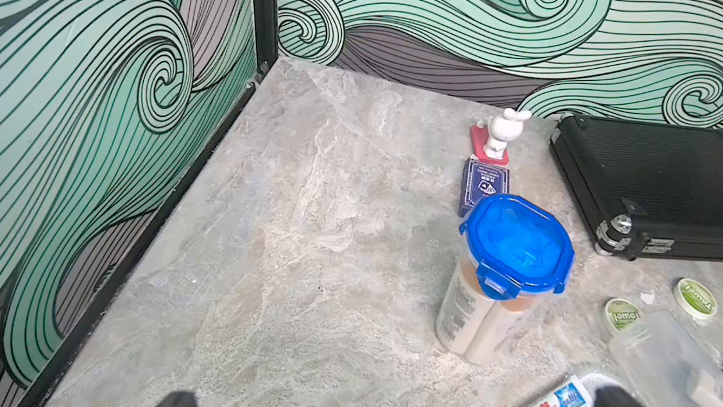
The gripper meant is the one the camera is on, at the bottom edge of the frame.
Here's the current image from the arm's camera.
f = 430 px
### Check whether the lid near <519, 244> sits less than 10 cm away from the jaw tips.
no

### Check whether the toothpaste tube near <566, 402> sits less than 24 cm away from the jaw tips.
no

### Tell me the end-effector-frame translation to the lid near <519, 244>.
right 10.0 cm; down 12.2 cm; forward 21.2 cm

